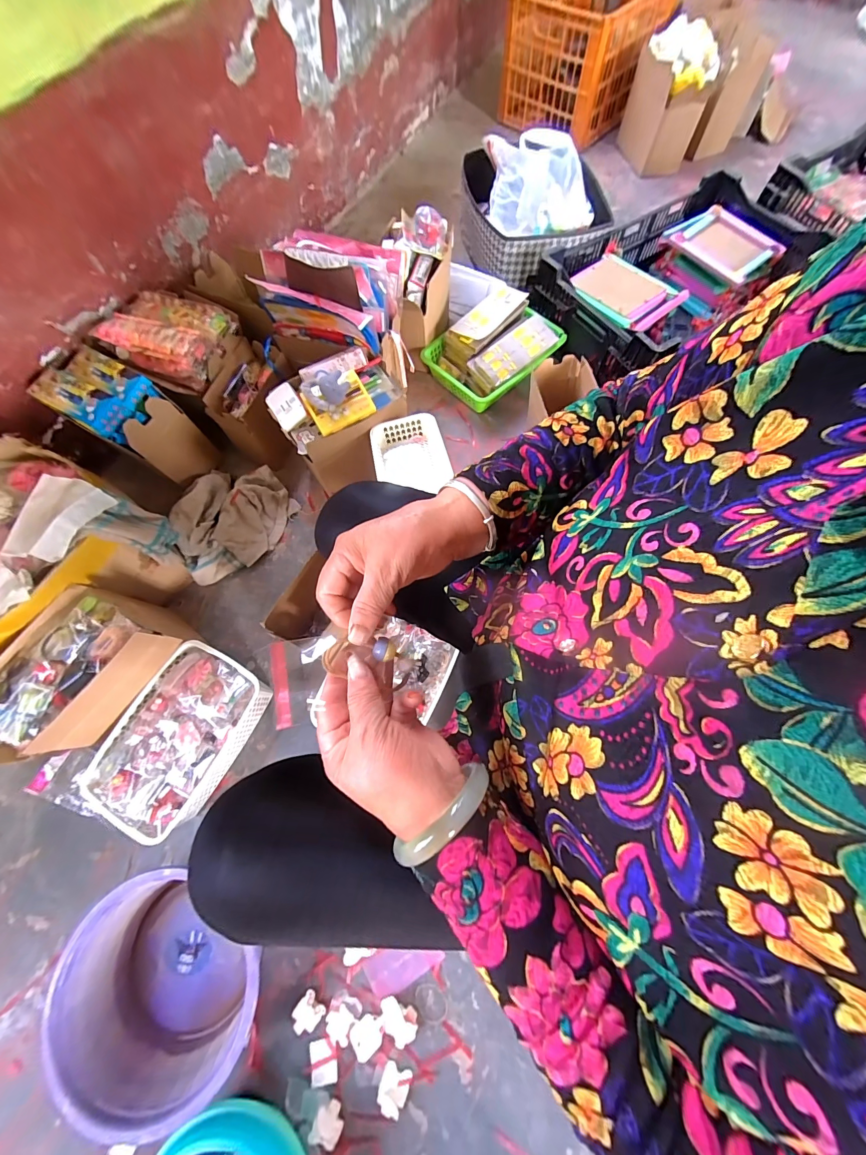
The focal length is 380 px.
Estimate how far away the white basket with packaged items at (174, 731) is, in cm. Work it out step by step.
Edge pixels: (234, 660), (114, 827)
Real size ~ 38.0 cm
Size in the image = sqrt((234 - 114)**2 + (827 - 660)**2) = 206 px
Depth = focal length * real size / size in the image = 380 * 38.0 / 206 = 70.1 cm
